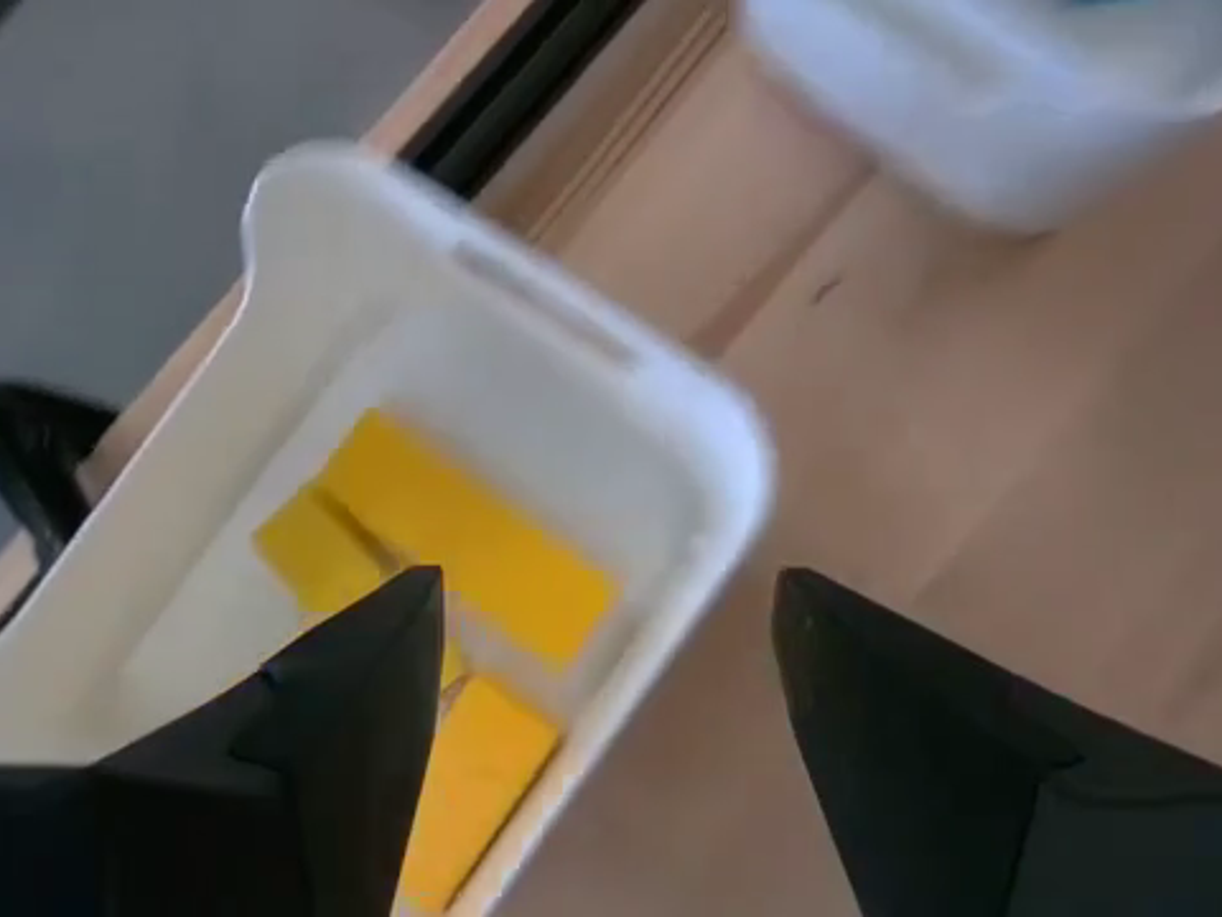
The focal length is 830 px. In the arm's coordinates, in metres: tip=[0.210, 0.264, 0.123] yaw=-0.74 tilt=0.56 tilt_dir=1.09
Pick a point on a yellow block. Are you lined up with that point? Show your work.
Yellow block: at (436, 513)
Where the gripper would land: (658, 618)
Offset right in the picture ≈ -0.063 m
Offset up in the picture ≈ 0.030 m
Picture right, in the arm's axes = (cos(yaw), sin(yaw)) = (cos(-0.74), sin(-0.74)) = (0.738, -0.674)
Picture up, in the arm's axes = (-sin(yaw), cos(yaw)) = (0.674, 0.738)
Move = offset right * picture right + offset up * picture up = -0.063 * (0.738, -0.674) + 0.030 * (0.674, 0.738) = (-0.026, 0.065) m
Target = tip + move = (0.210, 0.264) + (-0.026, 0.065) = (0.184, 0.329) m
Distance to move = sqrt((-0.026)^2 + 0.065^2) = 0.070 m
Lined up (within 0.02 m)? 0.070 >= 0.02, so no
